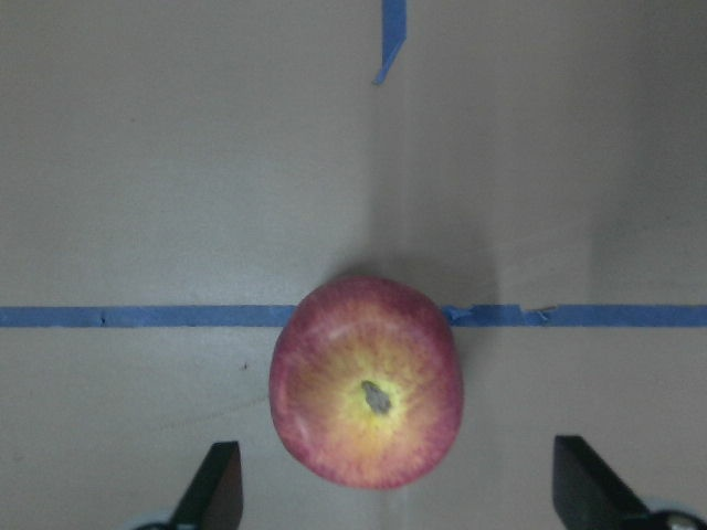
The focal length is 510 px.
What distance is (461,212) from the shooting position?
22.0cm

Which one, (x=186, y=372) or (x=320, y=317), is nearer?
(x=320, y=317)

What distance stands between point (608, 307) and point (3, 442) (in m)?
0.294

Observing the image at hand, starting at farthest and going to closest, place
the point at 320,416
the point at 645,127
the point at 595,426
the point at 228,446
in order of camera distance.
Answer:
the point at 595,426 > the point at 645,127 > the point at 320,416 > the point at 228,446

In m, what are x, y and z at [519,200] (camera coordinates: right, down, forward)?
(0.069, -0.027, 0.217)

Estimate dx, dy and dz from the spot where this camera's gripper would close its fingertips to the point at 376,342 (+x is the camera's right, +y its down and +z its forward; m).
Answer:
(-0.005, -0.032, 0.011)

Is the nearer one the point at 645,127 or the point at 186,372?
the point at 645,127

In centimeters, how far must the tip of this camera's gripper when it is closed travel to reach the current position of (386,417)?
1.2

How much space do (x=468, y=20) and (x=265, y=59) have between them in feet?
0.279

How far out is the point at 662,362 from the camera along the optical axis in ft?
0.731

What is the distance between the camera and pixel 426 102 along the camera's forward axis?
0.214 m

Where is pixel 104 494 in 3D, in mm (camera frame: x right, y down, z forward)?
(-125, 114, 254)

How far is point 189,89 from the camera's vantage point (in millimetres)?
221

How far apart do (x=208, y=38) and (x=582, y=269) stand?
0.187 m

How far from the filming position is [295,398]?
0.570ft

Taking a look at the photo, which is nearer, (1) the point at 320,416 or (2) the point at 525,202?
(1) the point at 320,416

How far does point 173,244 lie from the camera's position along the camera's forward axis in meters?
0.231

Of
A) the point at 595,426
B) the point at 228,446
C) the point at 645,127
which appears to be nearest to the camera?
the point at 228,446

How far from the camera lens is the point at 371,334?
0.566ft

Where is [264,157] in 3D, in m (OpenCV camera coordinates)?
(-0.039, -0.047, 0.222)

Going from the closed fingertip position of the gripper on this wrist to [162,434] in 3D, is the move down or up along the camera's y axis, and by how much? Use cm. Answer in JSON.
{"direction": "down", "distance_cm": 2.4}

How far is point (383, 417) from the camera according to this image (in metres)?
0.170

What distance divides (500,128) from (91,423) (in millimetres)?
234

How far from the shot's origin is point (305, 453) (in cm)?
17.4

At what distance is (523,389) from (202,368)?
0.147 m

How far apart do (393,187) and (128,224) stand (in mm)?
120

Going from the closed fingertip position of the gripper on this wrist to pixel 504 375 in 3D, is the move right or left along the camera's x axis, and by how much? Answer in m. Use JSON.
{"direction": "right", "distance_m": 0.054}
